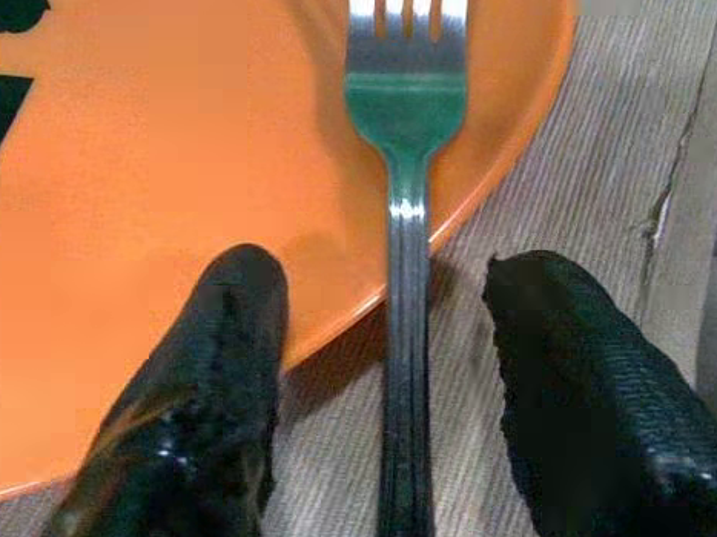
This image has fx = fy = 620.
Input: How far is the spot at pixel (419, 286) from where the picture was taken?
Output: Approximately 11.0 centimetres
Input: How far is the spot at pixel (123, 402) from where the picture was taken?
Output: Approximately 6.8 centimetres
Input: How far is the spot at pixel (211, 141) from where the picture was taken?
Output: Approximately 13.2 centimetres
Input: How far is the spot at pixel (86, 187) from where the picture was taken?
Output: Approximately 12.9 centimetres
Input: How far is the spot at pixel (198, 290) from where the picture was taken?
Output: Approximately 8.7 centimetres
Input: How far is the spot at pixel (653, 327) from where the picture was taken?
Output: Approximately 11.6 centimetres
